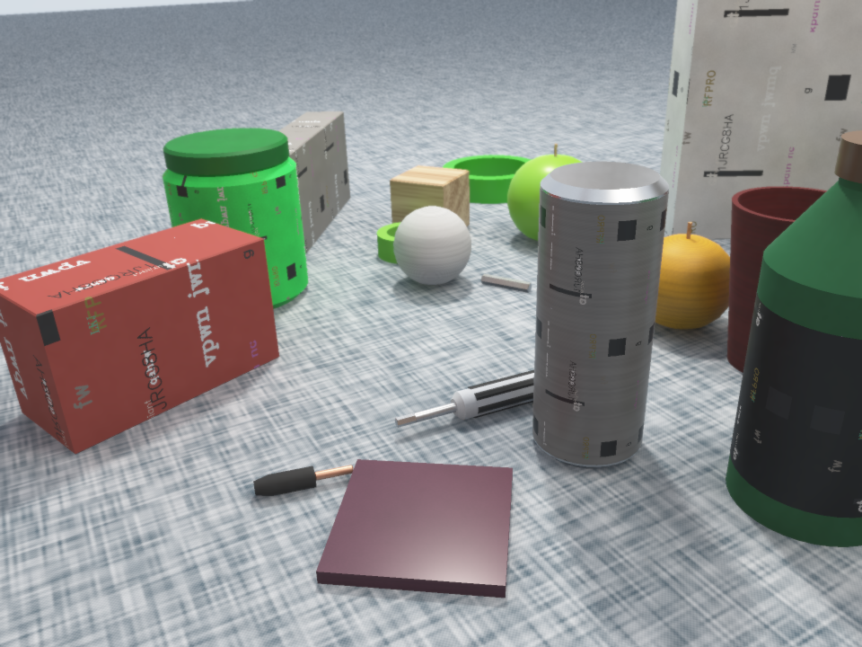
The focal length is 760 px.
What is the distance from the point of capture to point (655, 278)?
0.32m

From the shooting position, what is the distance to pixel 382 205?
74.5cm

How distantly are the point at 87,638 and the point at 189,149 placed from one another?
1.018ft

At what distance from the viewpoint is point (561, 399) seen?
13.52 inches

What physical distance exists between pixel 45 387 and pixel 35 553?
8.9cm

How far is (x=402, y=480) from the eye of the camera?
34.4 centimetres

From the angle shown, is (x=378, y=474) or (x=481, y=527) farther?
(x=378, y=474)

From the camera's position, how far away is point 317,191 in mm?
654

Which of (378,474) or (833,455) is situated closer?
(833,455)

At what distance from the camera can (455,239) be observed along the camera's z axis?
53.1 centimetres

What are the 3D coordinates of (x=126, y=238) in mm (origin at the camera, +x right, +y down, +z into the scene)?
(-272, -76, 679)

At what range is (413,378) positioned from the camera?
0.44 m

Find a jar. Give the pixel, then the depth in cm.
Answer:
[242,195], 48.6 cm

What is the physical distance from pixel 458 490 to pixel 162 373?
17.7 centimetres

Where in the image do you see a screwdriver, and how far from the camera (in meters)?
[480, 399], 0.392 meters

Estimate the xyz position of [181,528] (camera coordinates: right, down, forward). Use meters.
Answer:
(-0.107, 0.088, 0.329)

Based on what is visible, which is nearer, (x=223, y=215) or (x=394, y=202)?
(x=223, y=215)

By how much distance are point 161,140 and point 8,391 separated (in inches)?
27.03

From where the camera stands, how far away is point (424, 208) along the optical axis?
54.3 centimetres
